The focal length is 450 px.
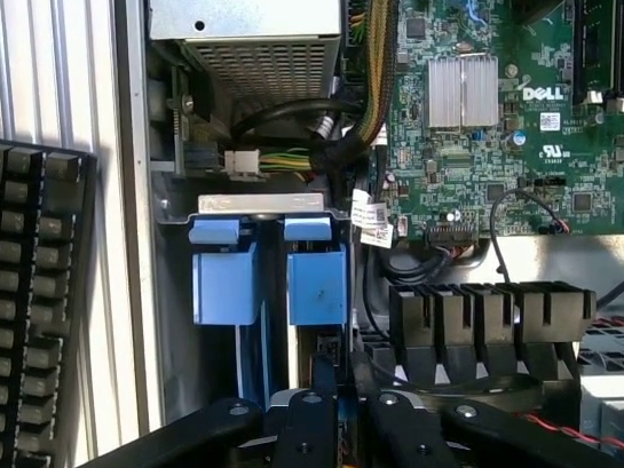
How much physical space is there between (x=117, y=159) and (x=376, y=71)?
200mm

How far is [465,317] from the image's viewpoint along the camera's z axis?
23.1 cm

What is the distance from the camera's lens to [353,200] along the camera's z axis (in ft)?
0.784

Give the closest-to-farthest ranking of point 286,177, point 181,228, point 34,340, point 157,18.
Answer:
point 157,18
point 181,228
point 286,177
point 34,340

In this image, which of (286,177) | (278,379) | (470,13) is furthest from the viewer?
(470,13)

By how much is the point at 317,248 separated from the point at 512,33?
0.224 metres

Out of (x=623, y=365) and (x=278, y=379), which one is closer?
(x=278, y=379)

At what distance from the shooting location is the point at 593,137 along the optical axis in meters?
0.297

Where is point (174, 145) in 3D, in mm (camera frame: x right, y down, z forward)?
(-53, -34, 172)

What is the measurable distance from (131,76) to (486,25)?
24.0 centimetres

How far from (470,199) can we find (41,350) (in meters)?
0.300

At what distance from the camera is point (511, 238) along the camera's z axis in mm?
311

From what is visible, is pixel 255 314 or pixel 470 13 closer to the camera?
pixel 255 314

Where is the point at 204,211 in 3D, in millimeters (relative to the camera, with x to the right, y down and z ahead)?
(-39, -8, 161)

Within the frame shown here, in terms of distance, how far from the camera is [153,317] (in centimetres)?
15.0

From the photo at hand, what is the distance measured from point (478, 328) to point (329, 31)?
0.538 ft

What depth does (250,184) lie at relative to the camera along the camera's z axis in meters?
0.225

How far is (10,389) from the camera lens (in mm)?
298

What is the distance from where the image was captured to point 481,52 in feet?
0.949

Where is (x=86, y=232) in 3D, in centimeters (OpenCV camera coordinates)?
(-15.8, -0.1, 31.2)

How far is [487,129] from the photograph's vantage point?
294mm

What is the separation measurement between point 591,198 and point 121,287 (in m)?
0.333

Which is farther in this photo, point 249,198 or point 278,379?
point 278,379
